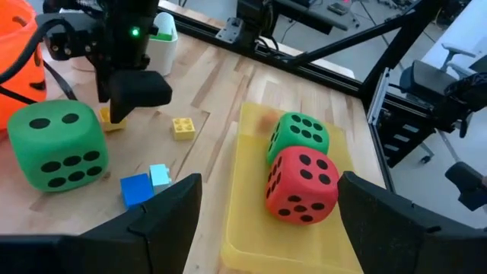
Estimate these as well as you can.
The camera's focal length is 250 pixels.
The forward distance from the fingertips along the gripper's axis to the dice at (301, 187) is 16.6 cm.
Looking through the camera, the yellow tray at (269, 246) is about 32.3 cm away.
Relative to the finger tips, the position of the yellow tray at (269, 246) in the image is lower.
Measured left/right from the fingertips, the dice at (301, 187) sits 5.7 cm right.
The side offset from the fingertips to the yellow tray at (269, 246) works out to 2.1 cm right.
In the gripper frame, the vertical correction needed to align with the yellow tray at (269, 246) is 18.7 cm down.
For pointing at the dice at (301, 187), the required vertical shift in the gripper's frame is down.
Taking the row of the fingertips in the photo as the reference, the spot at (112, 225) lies below it.
